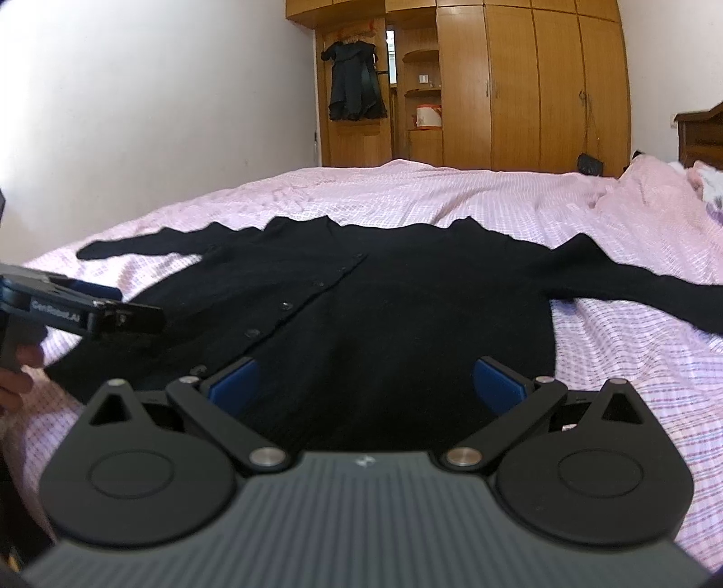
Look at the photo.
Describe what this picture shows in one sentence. A black garment is spread out on a bed with a pink and white cover, with wooden cupboards behind it, a gripper in the foreground and part of a hand holding a dark device at the left edge.
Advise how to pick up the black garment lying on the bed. Pinch a fold or edge of the fabric gently and lift it slowly, without catching the bed cover underneath.
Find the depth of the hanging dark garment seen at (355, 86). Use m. 3.05 m
